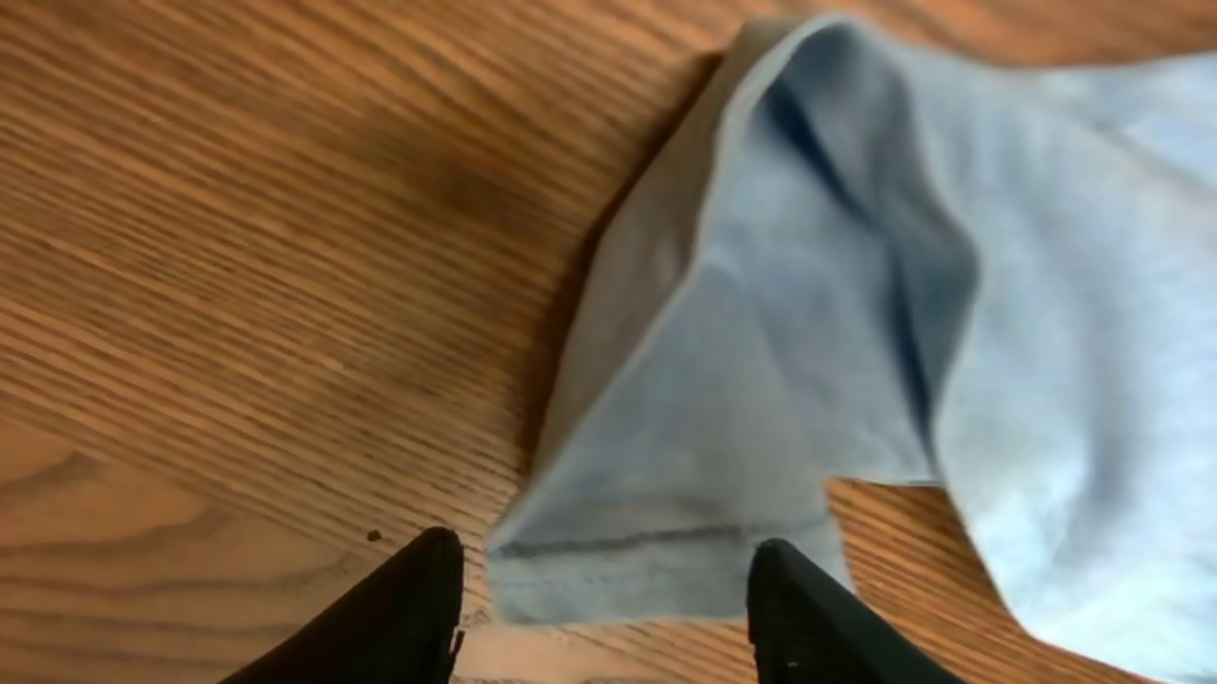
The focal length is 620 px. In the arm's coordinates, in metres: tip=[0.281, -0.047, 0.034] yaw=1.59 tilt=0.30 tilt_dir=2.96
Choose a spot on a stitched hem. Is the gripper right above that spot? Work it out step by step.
Stitched hem: pixel (637, 551)
Where the gripper would land: (599, 510)
Gap right in the picture ≈ 0.007 m
Gap up in the picture ≈ -0.007 m
Picture right, in the arm's axes = (cos(yaw), sin(yaw)) = (cos(1.59), sin(1.59)) = (-0.019, 1.000)
Picture up, in the arm's axes = (-sin(yaw), cos(yaw)) = (-1.000, -0.019)
Move = gap right × picture right + gap up × picture up = 0.007 × (-0.019, 1.000) + (-0.007) × (-1.000, -0.019) = (0.007, 0.007) m
Goal = tip + move = (0.281, -0.047) + (0.007, 0.007) = (0.288, -0.040) m
Length of the move = √(0.007² + 0.007²) = 0.010 m
Lined up (within 0.02 m)? 0.010 < 0.02, so yes
